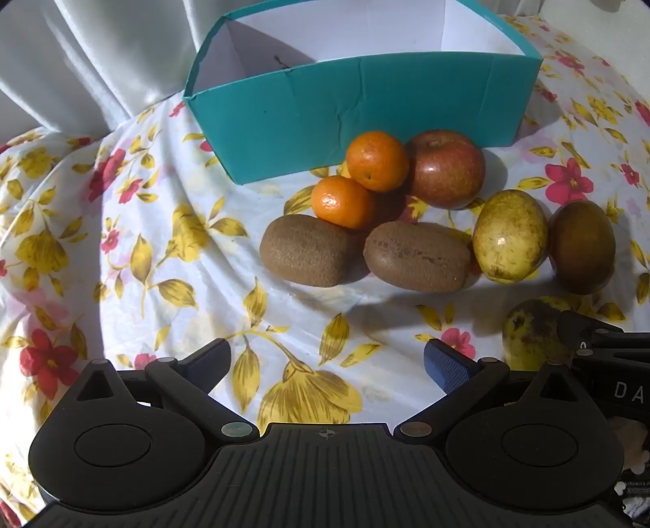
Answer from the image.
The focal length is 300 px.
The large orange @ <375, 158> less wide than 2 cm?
No.
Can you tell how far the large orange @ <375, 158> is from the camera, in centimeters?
18.8
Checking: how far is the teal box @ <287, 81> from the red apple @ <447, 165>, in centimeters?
12.3
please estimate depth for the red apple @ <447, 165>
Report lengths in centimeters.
18.8
